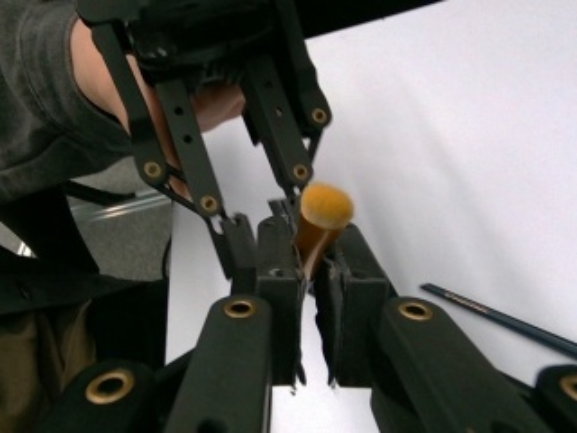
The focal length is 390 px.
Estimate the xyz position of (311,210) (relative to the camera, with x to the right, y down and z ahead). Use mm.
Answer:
(5, -1, 84)

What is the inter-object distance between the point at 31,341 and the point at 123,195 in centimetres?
95.3

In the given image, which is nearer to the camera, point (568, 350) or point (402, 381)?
point (402, 381)

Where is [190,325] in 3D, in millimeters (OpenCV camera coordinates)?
(-68, 75, 265)

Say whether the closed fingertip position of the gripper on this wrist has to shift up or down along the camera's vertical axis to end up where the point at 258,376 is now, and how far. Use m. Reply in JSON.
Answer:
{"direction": "down", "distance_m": 0.016}

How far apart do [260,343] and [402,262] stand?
0.218 m

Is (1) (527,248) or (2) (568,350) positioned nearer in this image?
(2) (568,350)

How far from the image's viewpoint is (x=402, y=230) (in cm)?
28.1

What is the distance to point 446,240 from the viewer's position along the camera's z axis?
269 millimetres

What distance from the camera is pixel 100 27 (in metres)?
0.136

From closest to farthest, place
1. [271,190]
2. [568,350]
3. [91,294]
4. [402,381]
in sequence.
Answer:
[402,381] < [568,350] < [271,190] < [91,294]

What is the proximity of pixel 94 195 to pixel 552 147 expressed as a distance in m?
1.174

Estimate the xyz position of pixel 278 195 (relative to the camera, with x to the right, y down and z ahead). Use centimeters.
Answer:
(-0.9, -1.7, 32.2)

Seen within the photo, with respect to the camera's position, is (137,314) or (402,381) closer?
(402,381)

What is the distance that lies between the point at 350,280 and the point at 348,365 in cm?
1.8

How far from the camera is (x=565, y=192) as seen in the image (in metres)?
0.275

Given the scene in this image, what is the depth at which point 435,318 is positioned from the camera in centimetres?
7.0

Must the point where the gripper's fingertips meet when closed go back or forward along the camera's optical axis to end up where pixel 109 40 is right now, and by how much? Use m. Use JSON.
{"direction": "forward", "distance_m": 0.024}

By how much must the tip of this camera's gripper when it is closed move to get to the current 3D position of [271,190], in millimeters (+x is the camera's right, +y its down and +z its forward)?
(-17, -28, 215)

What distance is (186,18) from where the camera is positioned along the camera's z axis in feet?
0.456

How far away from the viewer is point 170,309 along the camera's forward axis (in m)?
0.276

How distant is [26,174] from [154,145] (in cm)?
17.8

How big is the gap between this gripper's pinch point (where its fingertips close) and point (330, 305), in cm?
3.2

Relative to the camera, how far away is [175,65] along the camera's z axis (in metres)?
0.145

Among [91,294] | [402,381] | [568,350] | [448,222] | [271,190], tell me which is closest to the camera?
[402,381]

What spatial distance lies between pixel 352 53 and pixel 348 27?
5.6 centimetres

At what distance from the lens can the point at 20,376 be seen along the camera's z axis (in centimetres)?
30.5
